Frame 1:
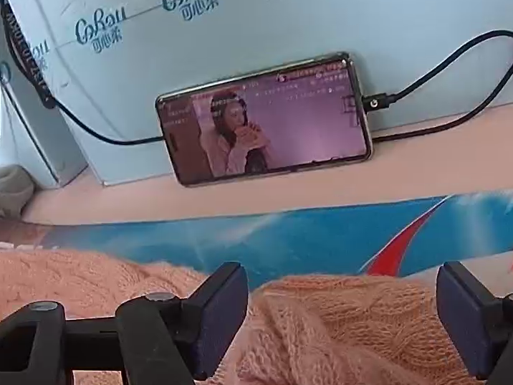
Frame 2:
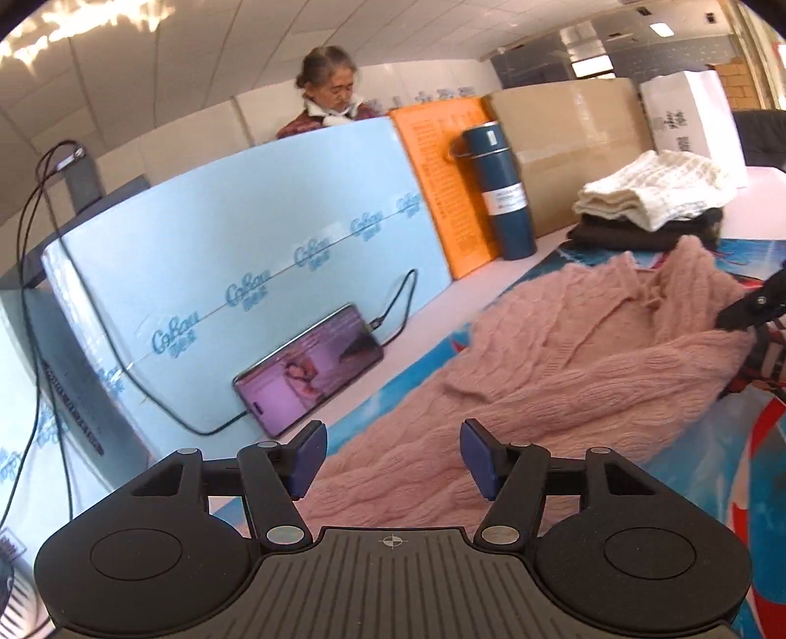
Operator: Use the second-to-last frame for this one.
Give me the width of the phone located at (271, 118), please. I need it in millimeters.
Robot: 72 mm
